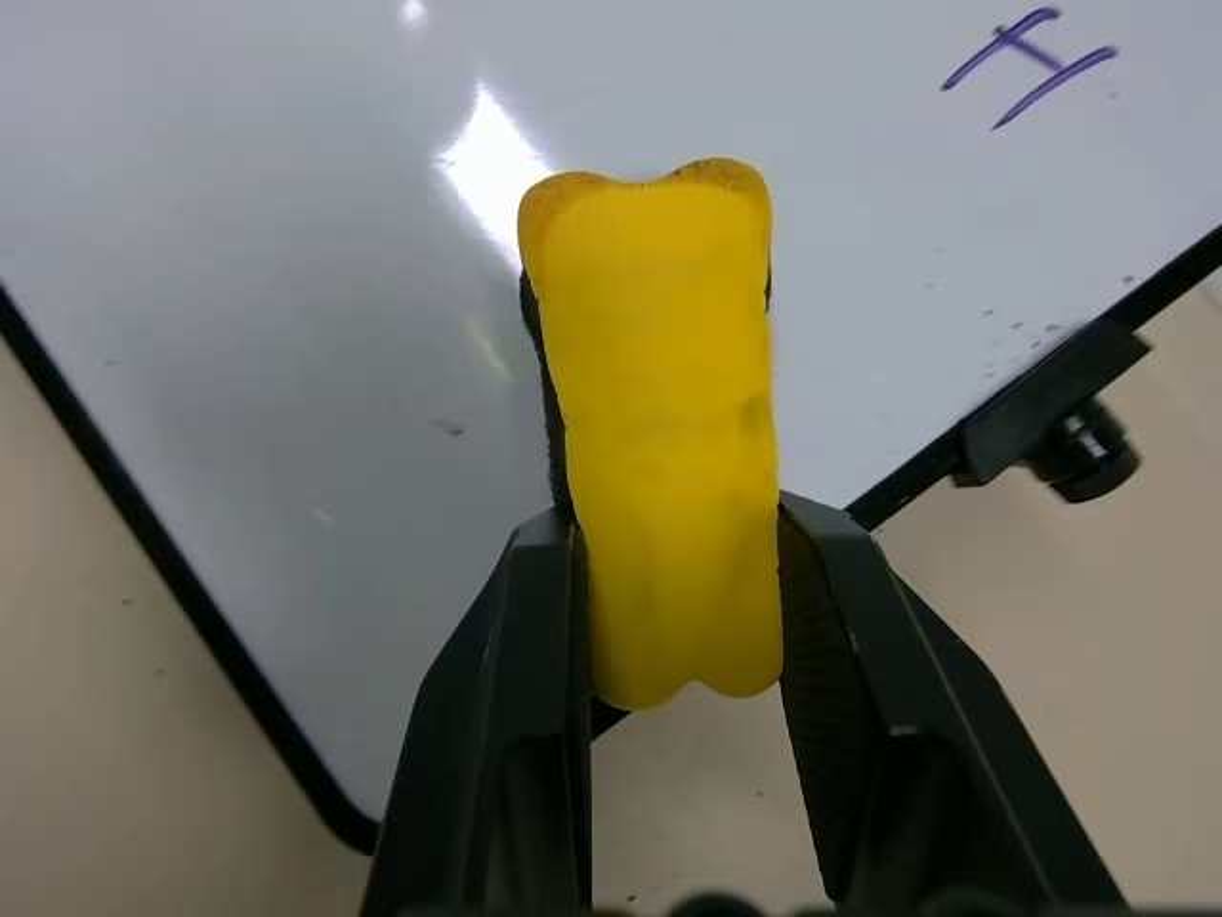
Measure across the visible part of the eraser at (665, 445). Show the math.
Actual size ≈ 6.3 cm
Endpoints: (641, 183), (688, 683)
Size in pixels = sqrt((688 - 641)^2 + (683 - 183)^2) = 502 px
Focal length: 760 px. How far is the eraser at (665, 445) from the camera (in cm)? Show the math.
Distance = focal length * actual size / size in pixels = 760 * 6.3 / 502 = 9.5 cm
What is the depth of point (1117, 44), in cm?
13.8
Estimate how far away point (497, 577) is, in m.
0.08
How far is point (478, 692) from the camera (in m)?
0.07
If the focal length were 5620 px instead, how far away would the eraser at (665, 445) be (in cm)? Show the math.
Distance = focal length * actual size / size in pixels = 5620 * 6.3 / 502 = 70.5 cm
